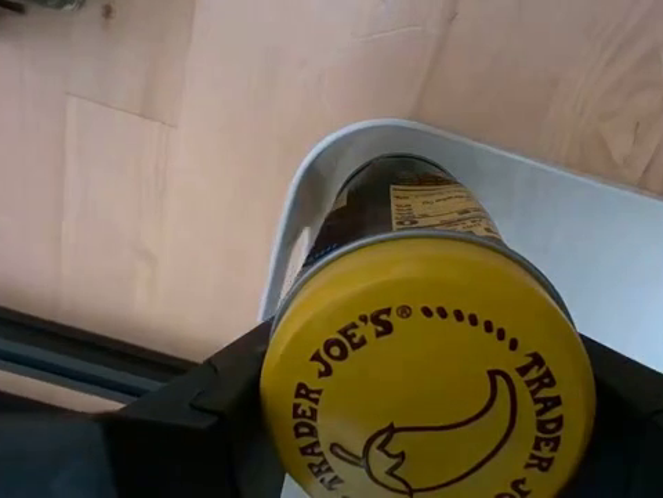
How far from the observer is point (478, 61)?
0.165 m

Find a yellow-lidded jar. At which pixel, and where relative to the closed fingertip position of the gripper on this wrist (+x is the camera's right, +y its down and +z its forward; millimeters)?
(427,372), offset (-4, -4, -49)

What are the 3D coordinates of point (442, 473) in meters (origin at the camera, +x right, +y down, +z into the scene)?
(0.016, 0.033, 0.064)

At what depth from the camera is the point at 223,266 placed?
0.684 ft

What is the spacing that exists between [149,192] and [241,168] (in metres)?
0.043

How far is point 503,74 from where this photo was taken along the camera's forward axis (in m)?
0.165

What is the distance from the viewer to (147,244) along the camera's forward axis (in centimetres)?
20.9

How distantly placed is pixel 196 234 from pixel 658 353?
0.216m

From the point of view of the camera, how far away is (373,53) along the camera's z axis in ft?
0.554

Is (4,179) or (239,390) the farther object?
(4,179)

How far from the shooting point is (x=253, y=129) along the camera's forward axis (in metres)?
0.185

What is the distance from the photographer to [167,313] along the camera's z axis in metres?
0.221

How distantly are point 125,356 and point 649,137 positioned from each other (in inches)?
9.98

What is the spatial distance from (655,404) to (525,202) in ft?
0.440

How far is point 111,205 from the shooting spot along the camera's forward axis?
0.670 feet

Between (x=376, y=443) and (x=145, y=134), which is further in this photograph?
(x=145, y=134)

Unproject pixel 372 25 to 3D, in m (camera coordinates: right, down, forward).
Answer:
(0.015, -0.083, 0.166)

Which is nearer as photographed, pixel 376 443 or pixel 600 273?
pixel 376 443
